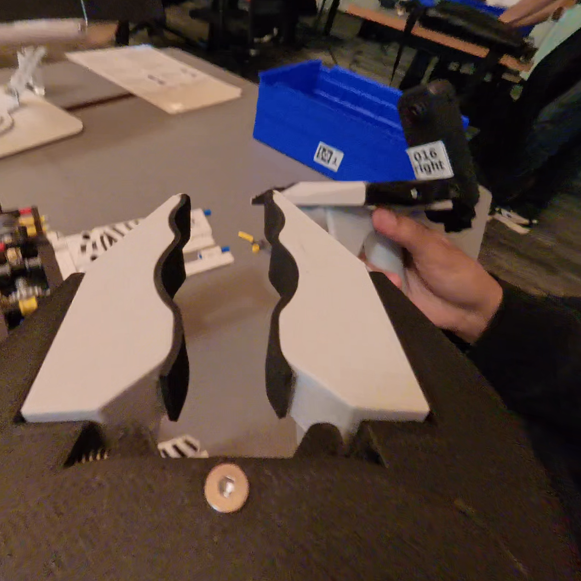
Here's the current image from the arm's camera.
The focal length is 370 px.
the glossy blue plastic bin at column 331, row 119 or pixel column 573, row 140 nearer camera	The glossy blue plastic bin at column 331, row 119
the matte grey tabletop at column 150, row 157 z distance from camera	459 mm
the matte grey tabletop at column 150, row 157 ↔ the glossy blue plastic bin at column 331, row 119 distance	255 mm
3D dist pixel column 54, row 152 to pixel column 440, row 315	458 mm
